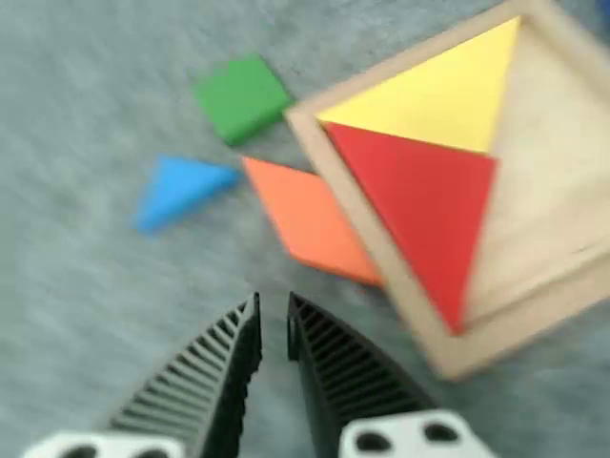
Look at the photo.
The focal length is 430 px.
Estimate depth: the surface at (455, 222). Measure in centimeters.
14.2
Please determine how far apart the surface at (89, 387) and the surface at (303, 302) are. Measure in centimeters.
9.1
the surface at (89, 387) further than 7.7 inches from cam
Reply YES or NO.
NO
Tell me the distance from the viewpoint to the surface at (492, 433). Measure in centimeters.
12.8
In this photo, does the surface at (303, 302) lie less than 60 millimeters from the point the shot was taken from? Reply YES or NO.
NO
